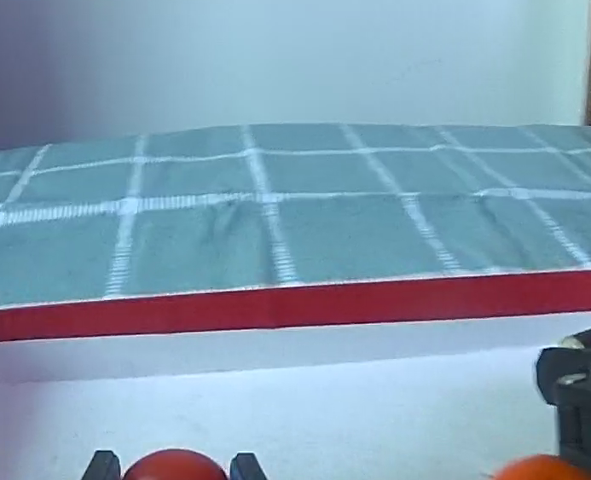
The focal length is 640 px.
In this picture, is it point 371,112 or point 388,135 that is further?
point 371,112

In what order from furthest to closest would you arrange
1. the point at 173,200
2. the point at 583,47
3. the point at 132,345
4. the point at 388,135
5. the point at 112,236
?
the point at 583,47
the point at 388,135
the point at 173,200
the point at 112,236
the point at 132,345

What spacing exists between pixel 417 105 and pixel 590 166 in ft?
1.86

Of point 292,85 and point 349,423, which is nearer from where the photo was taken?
point 349,423

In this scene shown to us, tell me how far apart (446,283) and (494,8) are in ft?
2.80

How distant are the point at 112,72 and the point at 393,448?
1009mm

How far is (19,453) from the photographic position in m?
0.21

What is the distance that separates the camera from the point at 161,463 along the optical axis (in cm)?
13.8

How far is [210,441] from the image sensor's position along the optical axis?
221 millimetres

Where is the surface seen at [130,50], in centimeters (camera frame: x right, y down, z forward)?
(-27.9, -34.0, 106.5)

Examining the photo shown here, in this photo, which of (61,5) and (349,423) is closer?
(349,423)

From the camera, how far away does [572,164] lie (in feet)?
1.70

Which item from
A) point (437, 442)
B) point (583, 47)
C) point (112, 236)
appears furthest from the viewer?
point (583, 47)

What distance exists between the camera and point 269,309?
25.3 cm

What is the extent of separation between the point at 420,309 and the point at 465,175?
9.53 inches

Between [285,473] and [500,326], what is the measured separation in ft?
0.39

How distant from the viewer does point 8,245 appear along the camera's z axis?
1.190 ft

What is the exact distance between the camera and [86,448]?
21.3cm

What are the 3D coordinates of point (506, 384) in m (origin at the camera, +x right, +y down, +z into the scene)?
(0.090, 0.058, 0.253)

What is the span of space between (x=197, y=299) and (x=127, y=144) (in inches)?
12.68

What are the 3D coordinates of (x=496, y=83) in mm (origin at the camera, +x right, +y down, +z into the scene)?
(346, -267, 1020)

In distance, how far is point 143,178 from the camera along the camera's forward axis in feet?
1.51

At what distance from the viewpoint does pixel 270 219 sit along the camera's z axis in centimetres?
39.5
